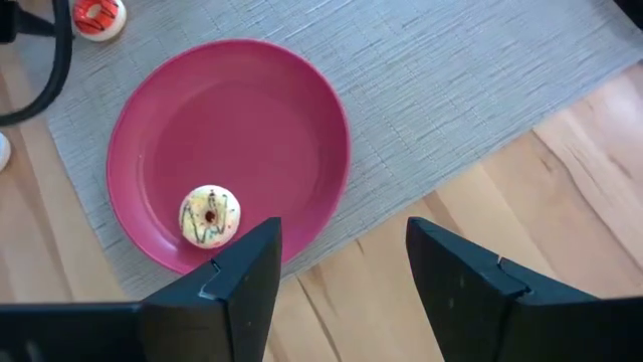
image from the wrist: is it up or down to get on the red donut at (98,15)
Answer: Up.
Need the left-right offset of the red donut at (98,15) wrt the fingertips.
Answer: 0.222 meters left.
How far do I shift left or right to line up with the small white donut at (209,215)?
Answer: 0.097 meters left.
What is the projected distance from the fingertips to the red donut at (98,15) along the approach direction?
Answer: ~0.249 meters.
